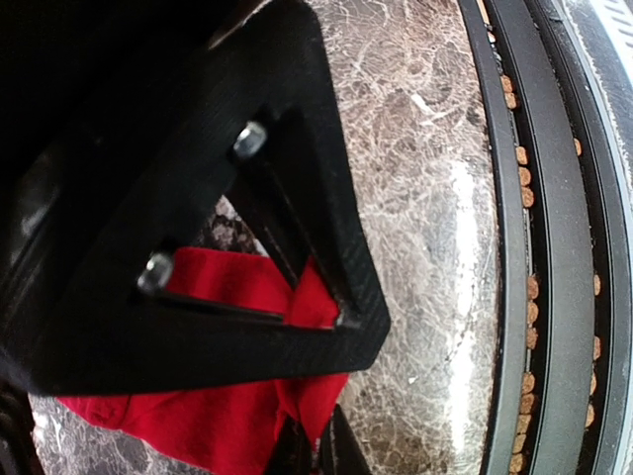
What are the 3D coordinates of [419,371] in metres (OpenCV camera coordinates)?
(0.035, 0.042, 0.098)

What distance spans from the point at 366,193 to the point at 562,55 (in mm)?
125

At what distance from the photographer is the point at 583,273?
93 mm

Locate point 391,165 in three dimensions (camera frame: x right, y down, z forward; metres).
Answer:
(0.029, -0.026, 0.117)

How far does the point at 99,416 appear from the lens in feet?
0.327

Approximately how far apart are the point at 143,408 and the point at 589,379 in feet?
0.528

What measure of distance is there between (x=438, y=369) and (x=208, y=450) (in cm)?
8.2

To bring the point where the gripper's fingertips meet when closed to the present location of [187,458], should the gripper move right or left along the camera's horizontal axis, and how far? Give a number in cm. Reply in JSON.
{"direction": "left", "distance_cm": 4.5}

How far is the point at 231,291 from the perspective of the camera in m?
0.111

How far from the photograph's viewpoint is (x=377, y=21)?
0.447ft

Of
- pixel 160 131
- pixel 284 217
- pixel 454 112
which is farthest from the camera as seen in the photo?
pixel 454 112

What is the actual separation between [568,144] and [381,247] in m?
0.090

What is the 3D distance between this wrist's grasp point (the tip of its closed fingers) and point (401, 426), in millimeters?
29

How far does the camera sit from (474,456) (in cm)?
8.7

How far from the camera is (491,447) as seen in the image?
0.086 metres

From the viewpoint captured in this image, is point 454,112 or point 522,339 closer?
point 522,339

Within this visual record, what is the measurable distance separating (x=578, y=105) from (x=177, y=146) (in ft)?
0.524

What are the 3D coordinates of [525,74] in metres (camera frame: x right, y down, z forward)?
(0.095, -0.072, 0.116)

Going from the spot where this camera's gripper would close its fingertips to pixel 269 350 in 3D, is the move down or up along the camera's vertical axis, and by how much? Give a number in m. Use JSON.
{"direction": "up", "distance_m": 0.032}

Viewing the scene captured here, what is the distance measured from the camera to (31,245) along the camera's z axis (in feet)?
0.086

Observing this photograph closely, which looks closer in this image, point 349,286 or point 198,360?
point 198,360

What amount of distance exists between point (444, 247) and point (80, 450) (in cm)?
17.6

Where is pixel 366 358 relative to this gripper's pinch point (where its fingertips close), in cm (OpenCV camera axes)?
(1.3, -2.2, -0.9)

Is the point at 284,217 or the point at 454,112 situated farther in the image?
the point at 454,112

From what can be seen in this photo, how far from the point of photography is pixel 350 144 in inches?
4.79

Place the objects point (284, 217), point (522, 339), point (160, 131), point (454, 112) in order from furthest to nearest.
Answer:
1. point (454, 112)
2. point (522, 339)
3. point (284, 217)
4. point (160, 131)

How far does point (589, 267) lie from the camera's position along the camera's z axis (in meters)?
0.093
